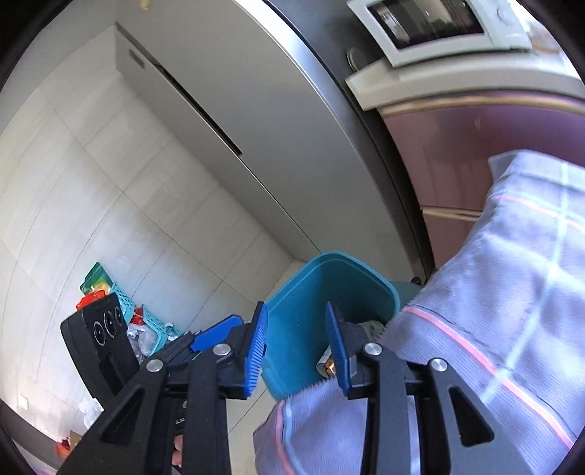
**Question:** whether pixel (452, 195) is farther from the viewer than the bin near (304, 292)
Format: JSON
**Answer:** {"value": true}

